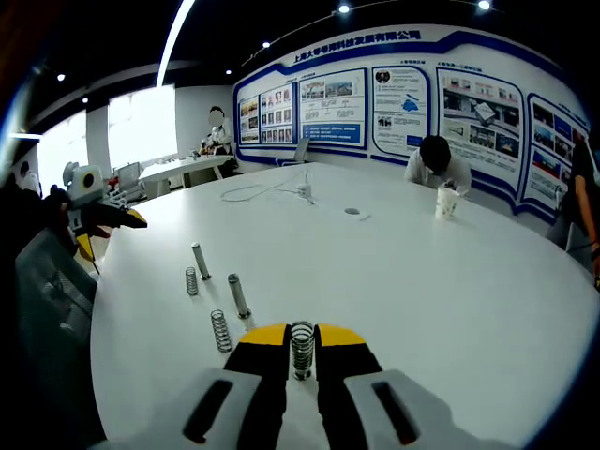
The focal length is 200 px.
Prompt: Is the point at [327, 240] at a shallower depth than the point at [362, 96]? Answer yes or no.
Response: Yes.

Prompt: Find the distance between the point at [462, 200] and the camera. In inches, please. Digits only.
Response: 25.7

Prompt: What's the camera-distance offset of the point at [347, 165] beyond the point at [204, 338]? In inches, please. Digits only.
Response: 89.4

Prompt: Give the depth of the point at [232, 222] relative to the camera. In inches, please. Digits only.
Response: 17.4

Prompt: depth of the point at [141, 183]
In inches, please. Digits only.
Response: 89.4

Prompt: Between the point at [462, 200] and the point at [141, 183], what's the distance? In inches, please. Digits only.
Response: 145.9

